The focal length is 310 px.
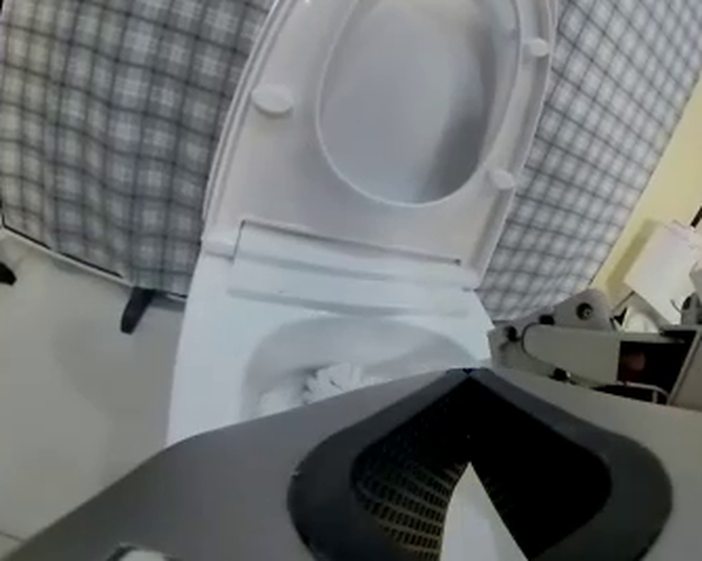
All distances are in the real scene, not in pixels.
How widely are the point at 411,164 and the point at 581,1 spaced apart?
0.618 metres

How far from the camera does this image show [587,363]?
0.534 feet

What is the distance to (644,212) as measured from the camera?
34.55 inches

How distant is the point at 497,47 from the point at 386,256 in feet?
1.073

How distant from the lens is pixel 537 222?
80.3 cm

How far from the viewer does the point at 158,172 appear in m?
0.616

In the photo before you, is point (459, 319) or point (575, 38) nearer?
point (459, 319)

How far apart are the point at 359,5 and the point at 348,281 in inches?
13.01

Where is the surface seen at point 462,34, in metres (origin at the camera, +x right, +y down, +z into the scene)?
(0.129, -0.323, 0.317)

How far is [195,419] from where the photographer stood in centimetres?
23.6

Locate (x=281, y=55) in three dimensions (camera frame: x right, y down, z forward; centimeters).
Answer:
(-8.1, -21.1, 26.7)

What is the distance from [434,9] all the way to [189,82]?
0.458 metres

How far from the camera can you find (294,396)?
427 millimetres

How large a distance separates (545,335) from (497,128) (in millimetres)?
281

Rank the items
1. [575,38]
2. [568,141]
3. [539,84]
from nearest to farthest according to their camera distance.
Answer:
[539,84] < [575,38] < [568,141]

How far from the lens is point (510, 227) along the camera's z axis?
79.5cm

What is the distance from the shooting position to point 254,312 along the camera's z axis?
1.102 feet

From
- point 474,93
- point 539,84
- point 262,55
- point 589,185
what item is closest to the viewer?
point 262,55

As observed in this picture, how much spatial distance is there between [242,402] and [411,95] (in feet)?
1.251

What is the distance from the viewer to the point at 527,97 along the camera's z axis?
32.3 centimetres

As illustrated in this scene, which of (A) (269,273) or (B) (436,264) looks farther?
(B) (436,264)

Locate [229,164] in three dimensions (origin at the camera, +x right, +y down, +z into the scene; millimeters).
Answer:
(-132, -115, 324)
